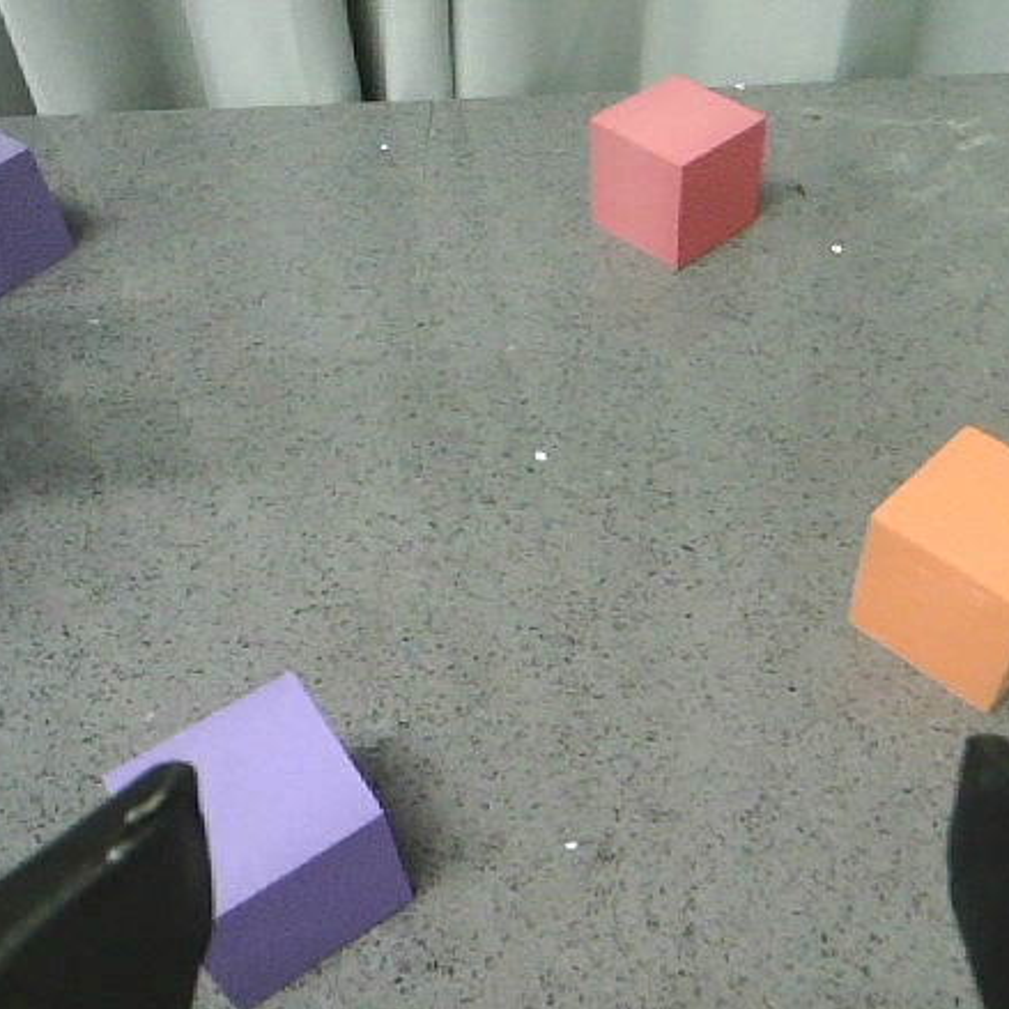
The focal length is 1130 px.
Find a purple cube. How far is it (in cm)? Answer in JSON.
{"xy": [306, 863], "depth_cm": 30.9}
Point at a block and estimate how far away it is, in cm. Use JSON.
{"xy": [984, 545], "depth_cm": 37.1}
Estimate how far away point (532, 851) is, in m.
0.371
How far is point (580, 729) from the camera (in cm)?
40.1
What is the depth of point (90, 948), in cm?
9.0
